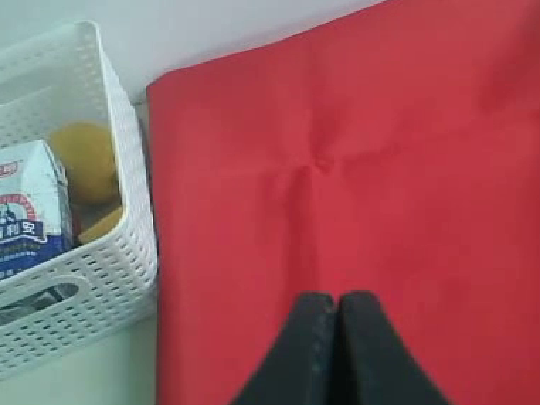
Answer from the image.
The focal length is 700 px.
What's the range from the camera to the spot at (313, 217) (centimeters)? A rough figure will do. 44
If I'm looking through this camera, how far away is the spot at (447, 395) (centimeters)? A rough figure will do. 35
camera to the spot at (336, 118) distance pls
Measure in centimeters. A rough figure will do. 48
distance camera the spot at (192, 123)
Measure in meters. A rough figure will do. 0.51
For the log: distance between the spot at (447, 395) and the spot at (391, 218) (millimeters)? 114
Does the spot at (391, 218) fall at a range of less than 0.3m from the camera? No.
